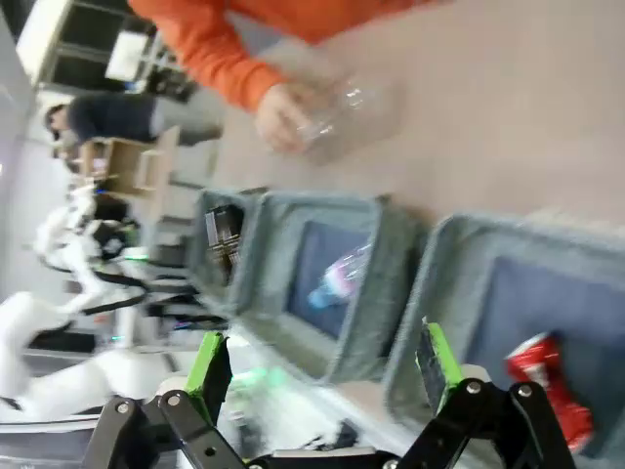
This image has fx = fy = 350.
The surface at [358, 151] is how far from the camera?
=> 21.1 inches
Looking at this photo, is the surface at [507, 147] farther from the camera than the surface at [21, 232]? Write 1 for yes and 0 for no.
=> 0
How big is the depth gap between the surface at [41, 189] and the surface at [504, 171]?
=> 143.8 inches
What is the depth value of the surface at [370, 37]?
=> 21.1 inches
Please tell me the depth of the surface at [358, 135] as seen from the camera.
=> 21.3 inches
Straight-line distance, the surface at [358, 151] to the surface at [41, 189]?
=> 209.3 inches
